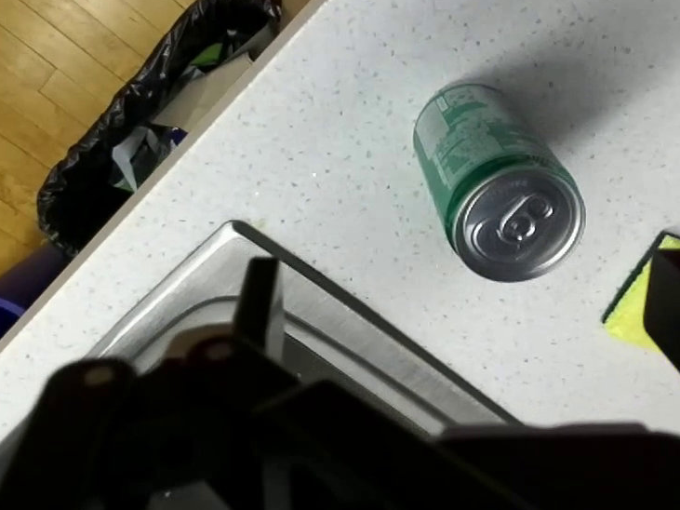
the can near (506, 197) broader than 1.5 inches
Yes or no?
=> Yes
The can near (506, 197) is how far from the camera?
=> About 10.7 inches
